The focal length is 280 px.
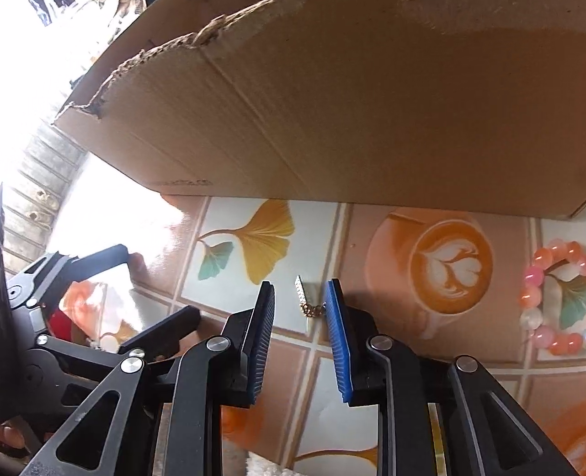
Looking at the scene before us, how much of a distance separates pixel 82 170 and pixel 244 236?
93.08 inches

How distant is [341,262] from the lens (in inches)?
5.32

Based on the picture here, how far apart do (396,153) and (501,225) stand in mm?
68

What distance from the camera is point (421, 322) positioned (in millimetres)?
109

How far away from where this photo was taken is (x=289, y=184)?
0.141 m

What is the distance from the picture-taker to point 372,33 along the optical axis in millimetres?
48

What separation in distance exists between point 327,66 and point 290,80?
13mm

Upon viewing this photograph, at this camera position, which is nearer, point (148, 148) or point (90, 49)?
point (148, 148)

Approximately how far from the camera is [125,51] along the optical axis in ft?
0.538

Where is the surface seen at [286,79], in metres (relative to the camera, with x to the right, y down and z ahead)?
(-0.002, -0.044, 0.070)

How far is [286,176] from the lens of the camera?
0.435 ft

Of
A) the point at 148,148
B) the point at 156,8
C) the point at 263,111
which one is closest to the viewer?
the point at 263,111

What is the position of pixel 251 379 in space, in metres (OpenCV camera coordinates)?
(-0.012, 0.042, 0.075)

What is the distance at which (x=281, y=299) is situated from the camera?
0.141 metres

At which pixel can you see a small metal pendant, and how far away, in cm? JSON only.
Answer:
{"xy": [303, 292], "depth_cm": 13.5}

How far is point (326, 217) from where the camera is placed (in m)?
0.148

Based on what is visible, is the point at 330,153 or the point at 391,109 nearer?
the point at 391,109

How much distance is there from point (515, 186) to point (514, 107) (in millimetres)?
45
